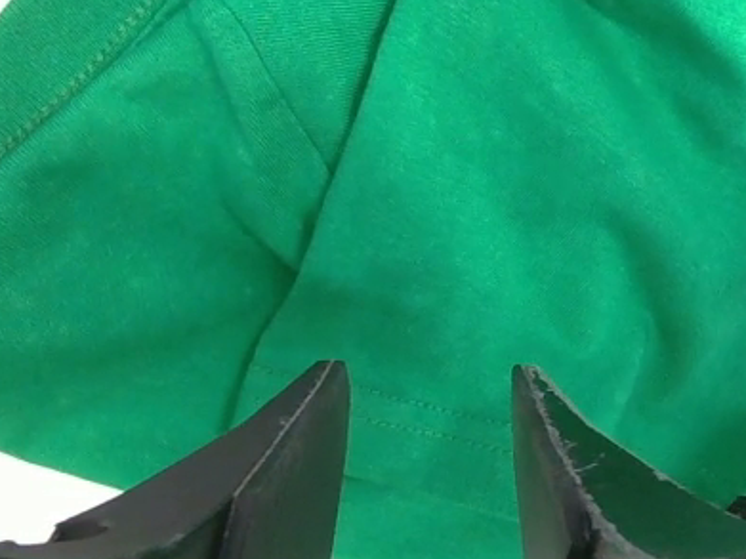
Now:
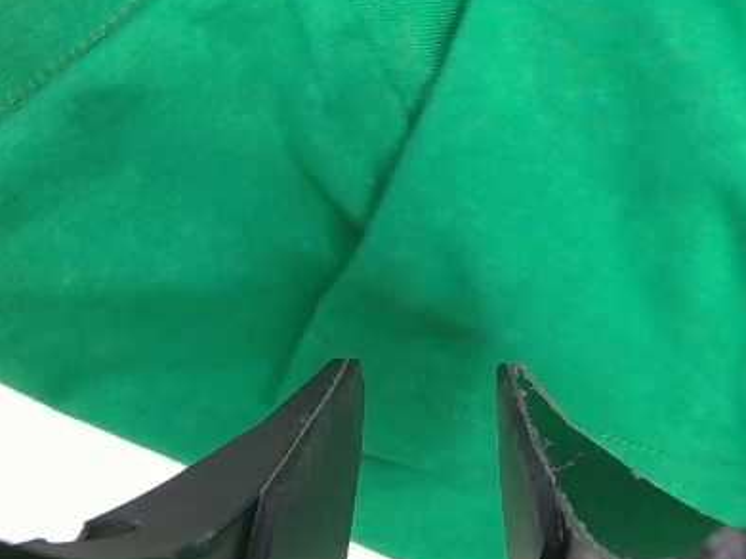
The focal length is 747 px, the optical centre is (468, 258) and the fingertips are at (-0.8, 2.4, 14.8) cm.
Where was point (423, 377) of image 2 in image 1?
[359, 392]
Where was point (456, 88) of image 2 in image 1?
[368, 139]
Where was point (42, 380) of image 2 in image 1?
[10, 434]
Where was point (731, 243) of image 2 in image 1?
[624, 255]
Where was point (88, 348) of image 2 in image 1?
[51, 400]
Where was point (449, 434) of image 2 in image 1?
[387, 443]
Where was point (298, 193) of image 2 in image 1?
[235, 244]
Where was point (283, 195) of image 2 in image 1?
[221, 247]
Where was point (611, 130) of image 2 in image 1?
[509, 165]
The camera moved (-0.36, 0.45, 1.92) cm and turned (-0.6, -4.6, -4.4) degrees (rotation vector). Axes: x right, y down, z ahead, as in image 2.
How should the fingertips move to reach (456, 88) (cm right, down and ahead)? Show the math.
Same point in image 1: (368, 139)
Lens distortion: small
Without the rotation = (368, 139) rotated by (0.6, 4.6, 4.4) degrees = (438, 127)
Parallax in y = 127 - 88 = 39 px
Pixels from centre = 127 - 258 = -131 px
Depth = (focal length * move down - pixels from centre * move ahead) / parallax = (747 * 0.45 - (-131) * 1.92) / 39 = (336.15 - (-251.52)) / 39 = 587.67 / 39 = 15.1 cm
Right of the camera = (x - centre x) * depth / focal length = (456 - 468) * 15.1 / 747 = -0.2 cm
Down from the camera = (y - centre y) * depth / focal length = (88 - 258) * 15.1 / 747 = -3.4 cm
Offset = (right, down, depth) - fingertips = (-0.2, -3.4, 15.1) - (-0.8, 2.4, 14.8) = (0.6, -5.8, 0.3) cm
Is that point where the fingertips would close? no
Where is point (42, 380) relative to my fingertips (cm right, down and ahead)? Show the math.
Same point in image 1: (10, 434)
Lens distortion: small, but the parallax is too slight for a reliable depth
Estimated depth: about 14.1 cm
Right of the camera = (x - centre x) * depth / focal length = (42 - 468) * 14.1 / 747 = -8.0 cm
Down from the camera = (y - centre y) * depth / focal length = (380 - 258) * 14.1 / 747 = 2.3 cm
Offset = (right, down, depth) - fingertips = (-8.0, 2.3, 14.1) - (-0.8, 2.4, 14.8) = (-7.2, -0.1, -0.7) cm
Is that point where the fingertips would close? no
